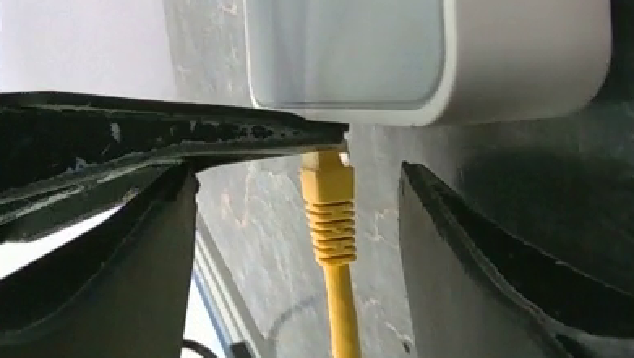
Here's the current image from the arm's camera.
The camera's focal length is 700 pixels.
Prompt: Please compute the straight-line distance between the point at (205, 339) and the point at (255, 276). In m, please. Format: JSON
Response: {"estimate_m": 0.212}

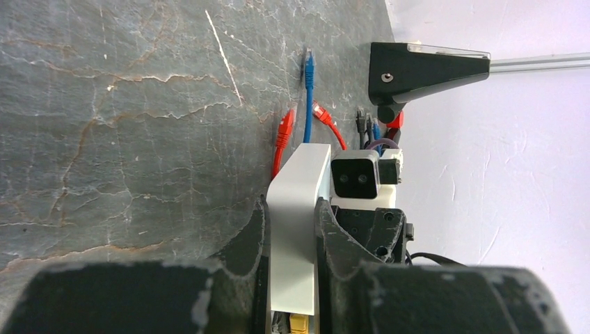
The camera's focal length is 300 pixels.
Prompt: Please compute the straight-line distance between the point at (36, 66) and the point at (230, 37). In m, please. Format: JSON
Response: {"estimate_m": 0.125}

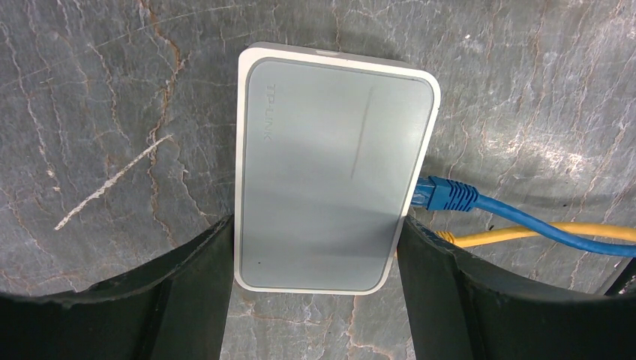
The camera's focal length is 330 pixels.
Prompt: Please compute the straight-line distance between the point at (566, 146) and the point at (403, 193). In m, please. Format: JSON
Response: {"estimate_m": 0.104}

